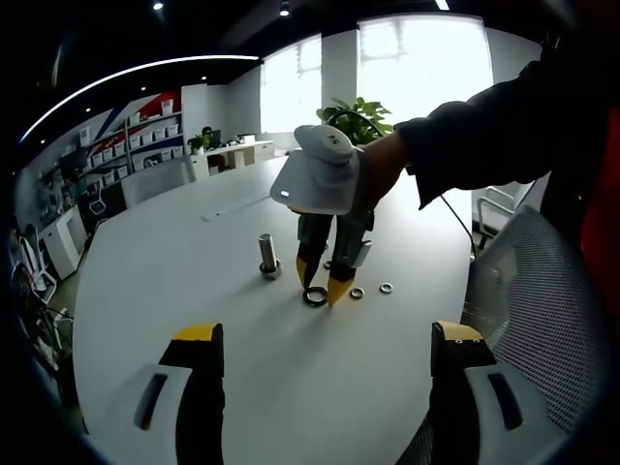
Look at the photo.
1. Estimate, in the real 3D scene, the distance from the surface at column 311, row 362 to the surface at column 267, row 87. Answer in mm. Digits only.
4736
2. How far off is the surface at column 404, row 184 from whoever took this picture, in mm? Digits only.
755
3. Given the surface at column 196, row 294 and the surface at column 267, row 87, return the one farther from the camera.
surface at column 267, row 87
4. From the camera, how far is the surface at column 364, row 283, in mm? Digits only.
297
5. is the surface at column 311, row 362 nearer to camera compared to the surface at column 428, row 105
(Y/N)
Y
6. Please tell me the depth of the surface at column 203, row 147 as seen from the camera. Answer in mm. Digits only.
2717
